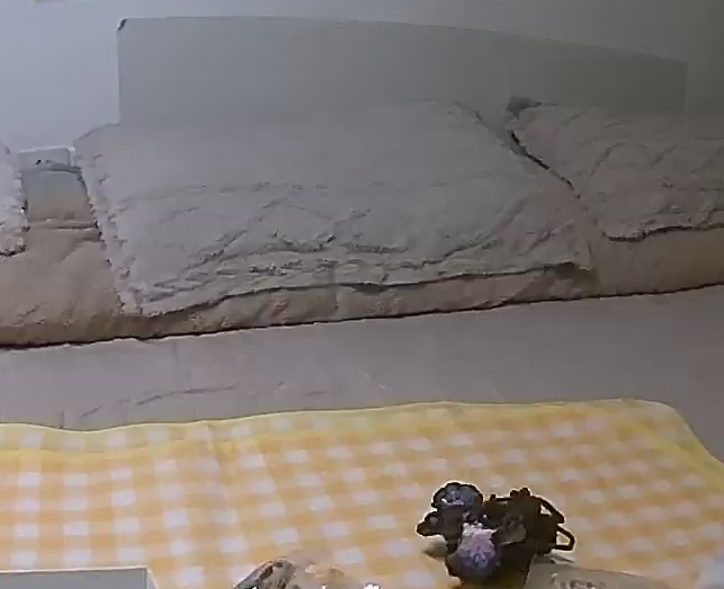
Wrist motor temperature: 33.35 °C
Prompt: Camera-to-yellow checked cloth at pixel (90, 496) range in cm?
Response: Approximately 63.1 cm.

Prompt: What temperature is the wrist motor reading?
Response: The wrist motor is reading 33.35 °C.

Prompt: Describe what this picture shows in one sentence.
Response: A yellow and white checked cloth lies in front of a padded sofa or bed with pale covers, and a dark, flower-like decorative item sits on the cloth.

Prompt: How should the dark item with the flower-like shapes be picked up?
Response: Grip it gently around its main body, so that the decorative parts aren't crushed or pulled off.

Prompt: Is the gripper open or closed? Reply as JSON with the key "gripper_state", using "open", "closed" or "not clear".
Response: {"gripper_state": "not clear"}

